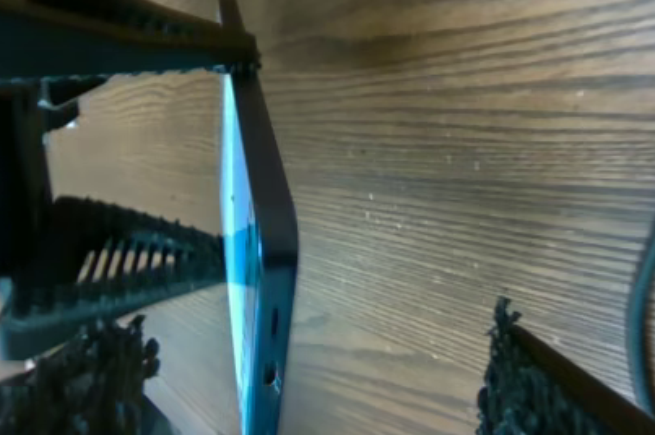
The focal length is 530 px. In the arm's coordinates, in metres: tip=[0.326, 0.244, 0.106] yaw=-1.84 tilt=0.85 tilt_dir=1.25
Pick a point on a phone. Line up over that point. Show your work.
Phone: at (260, 224)
Spot straight below the gripper: (599, 176)
Offset right in the picture ≈ -0.015 m
Offset up in the picture ≈ 0.020 m, after correcting for the viewing angle (in raw pixels, the point is below the landing spot)
Picture right, in the arm's axes = (cos(yaw), sin(yaw)) = (cos(-1.84), sin(-1.84)) = (-0.266, -0.964)
Picture up, in the arm's axes = (-sin(yaw), cos(yaw)) = (0.964, -0.266)
Move = offset right × picture right + offset up × picture up = -0.015 × (-0.266, -0.964) + 0.020 × (0.964, -0.266) = (0.023, 0.009) m
Goal = tip + move = (0.326, 0.244) + (0.023, 0.009) = (0.349, 0.253) m
Distance to move = √(0.023² + 0.009²) = 0.025 m
Lined up before the move (within 0.02 m)? 0.025 ≥ 0.02, so no
